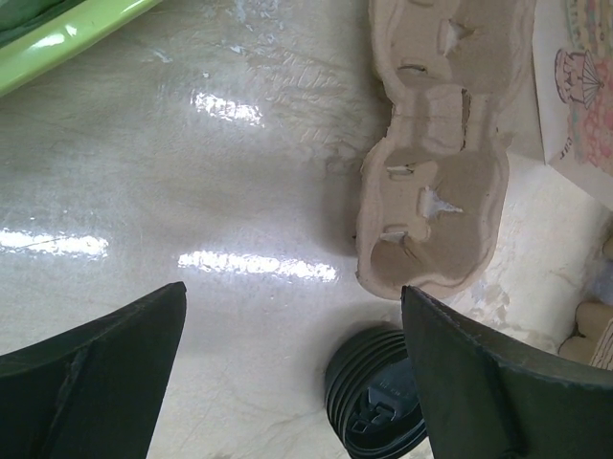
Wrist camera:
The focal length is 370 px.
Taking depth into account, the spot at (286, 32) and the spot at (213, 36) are 4 cm apart.
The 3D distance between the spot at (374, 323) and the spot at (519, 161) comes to 17 cm.
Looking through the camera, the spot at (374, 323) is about 28 cm away.
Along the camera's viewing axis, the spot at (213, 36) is 19 cm out.
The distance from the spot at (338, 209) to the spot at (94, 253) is 14 cm.
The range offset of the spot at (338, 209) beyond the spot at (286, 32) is 4 cm.
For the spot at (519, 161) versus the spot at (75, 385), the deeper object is the spot at (519, 161).
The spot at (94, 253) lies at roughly 20 cm from the camera.
